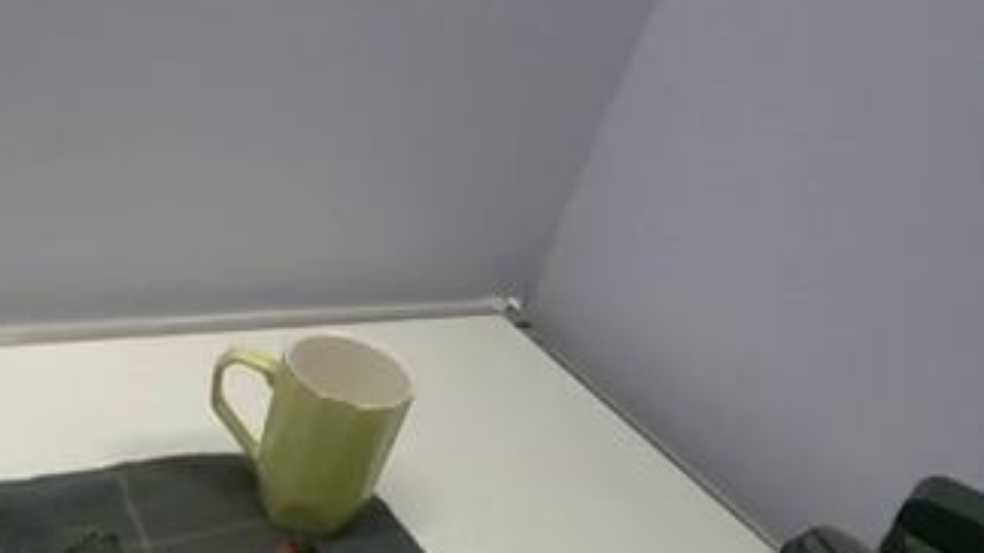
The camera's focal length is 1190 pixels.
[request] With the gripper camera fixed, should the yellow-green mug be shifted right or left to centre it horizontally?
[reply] Right
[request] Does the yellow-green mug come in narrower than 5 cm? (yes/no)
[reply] No
